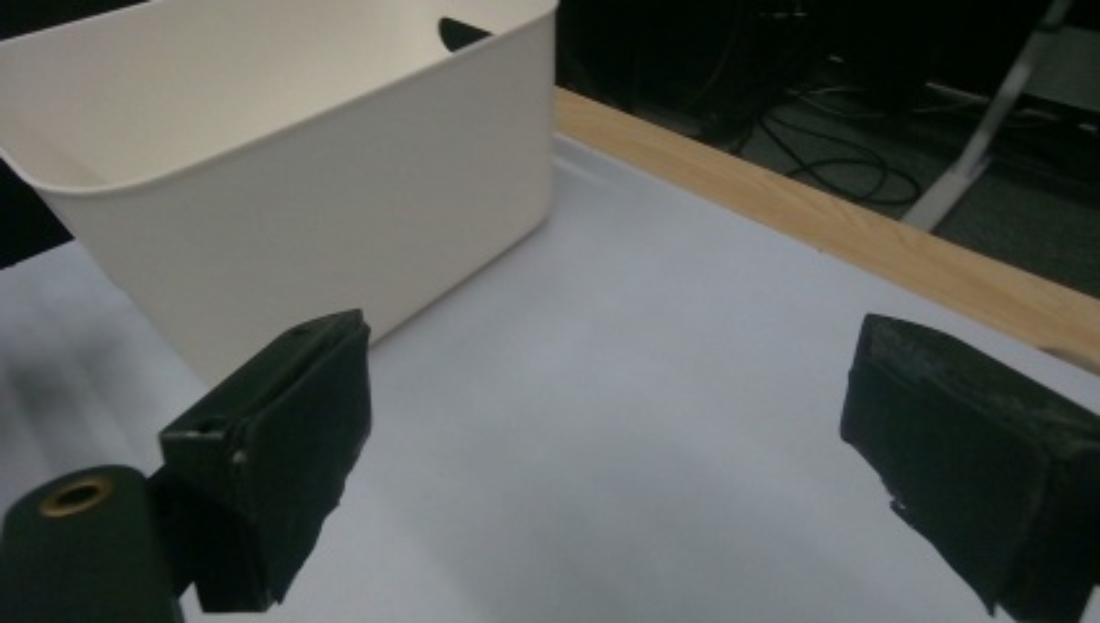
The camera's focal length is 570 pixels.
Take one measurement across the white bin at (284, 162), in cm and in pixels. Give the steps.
Physical span ≈ 24.9 cm
Edge pixels: (37, 190), (548, 190)
Span in the image = 548 − 37 = 511 px
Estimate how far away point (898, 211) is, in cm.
141.0
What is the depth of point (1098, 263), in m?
1.26
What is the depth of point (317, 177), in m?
0.23
